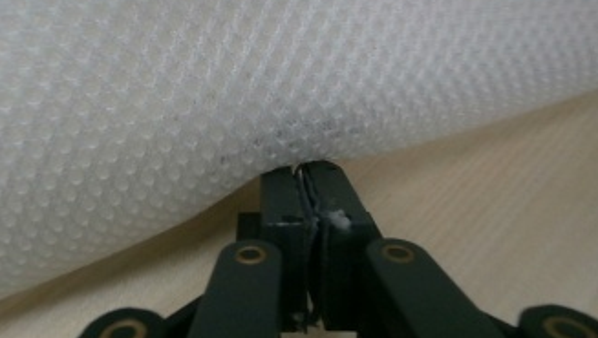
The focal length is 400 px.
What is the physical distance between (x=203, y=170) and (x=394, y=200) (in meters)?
0.062

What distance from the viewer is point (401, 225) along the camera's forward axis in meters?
0.118

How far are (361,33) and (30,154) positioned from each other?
0.251 feet

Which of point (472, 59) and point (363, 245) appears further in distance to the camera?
point (472, 59)

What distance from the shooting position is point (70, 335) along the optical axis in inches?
4.30

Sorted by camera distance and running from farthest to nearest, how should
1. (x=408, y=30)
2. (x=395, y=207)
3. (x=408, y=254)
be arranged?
(x=395, y=207)
(x=408, y=30)
(x=408, y=254)

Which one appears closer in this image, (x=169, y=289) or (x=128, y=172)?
(x=128, y=172)

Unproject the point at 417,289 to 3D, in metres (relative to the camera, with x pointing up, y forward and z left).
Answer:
(-0.017, 0.059, -0.017)

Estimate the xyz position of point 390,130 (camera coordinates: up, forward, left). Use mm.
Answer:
(10, 102, -23)

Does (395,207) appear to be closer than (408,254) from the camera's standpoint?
No

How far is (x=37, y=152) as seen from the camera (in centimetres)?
7.7

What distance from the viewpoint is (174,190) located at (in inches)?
3.54

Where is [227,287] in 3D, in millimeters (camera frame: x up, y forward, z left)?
(-18, 60, 11)

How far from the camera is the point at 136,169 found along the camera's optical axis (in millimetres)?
86

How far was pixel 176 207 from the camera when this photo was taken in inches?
3.64

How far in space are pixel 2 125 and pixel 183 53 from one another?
3.9cm

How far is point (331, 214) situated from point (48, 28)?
6.7 cm

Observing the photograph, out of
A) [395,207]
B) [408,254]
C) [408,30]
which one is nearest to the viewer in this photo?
[408,254]

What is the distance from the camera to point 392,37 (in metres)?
0.095

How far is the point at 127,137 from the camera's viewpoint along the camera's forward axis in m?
0.083

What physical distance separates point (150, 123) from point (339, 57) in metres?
0.045

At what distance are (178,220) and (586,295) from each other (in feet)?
0.397

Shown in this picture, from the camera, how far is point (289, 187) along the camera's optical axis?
0.288 ft
